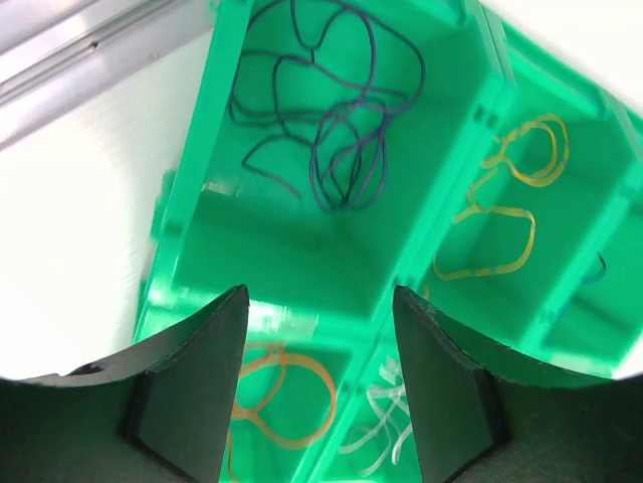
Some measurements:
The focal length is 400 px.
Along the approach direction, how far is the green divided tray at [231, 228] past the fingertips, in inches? 3.1
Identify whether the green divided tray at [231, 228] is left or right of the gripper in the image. left
